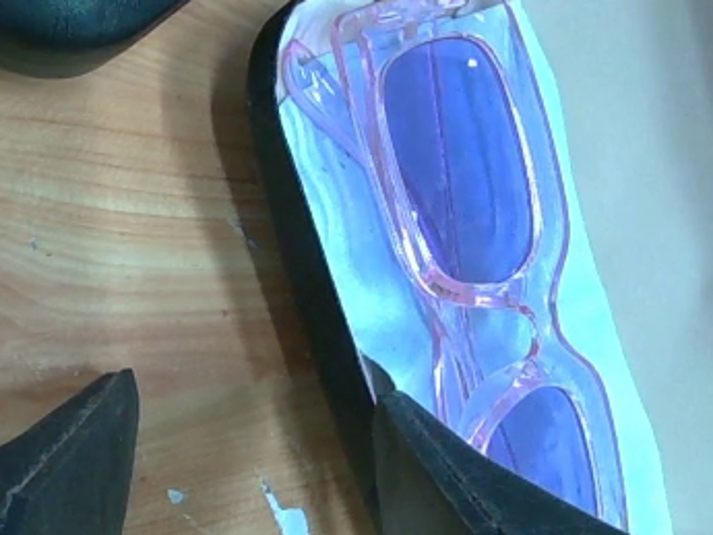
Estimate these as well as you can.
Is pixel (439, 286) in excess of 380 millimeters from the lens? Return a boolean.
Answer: False
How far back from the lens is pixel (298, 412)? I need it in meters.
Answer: Around 0.174 meters.
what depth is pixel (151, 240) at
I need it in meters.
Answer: Around 0.155 meters.
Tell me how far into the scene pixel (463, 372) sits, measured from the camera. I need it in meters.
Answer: Around 0.167 meters.
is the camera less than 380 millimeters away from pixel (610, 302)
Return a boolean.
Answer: True
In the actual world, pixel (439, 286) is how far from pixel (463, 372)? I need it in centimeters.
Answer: Around 1.9 centimeters.
